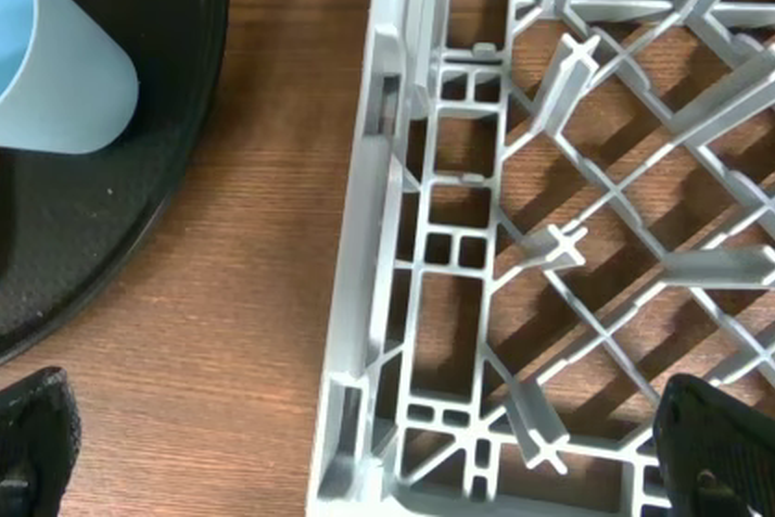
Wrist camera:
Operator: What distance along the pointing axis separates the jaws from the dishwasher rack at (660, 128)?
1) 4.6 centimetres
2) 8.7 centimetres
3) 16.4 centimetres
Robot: 3
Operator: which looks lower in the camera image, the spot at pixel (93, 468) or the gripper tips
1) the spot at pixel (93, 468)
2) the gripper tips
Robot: 1
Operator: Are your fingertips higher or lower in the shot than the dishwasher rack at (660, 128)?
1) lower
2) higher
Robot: 1
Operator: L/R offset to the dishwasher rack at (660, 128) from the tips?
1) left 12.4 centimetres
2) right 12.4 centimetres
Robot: 2
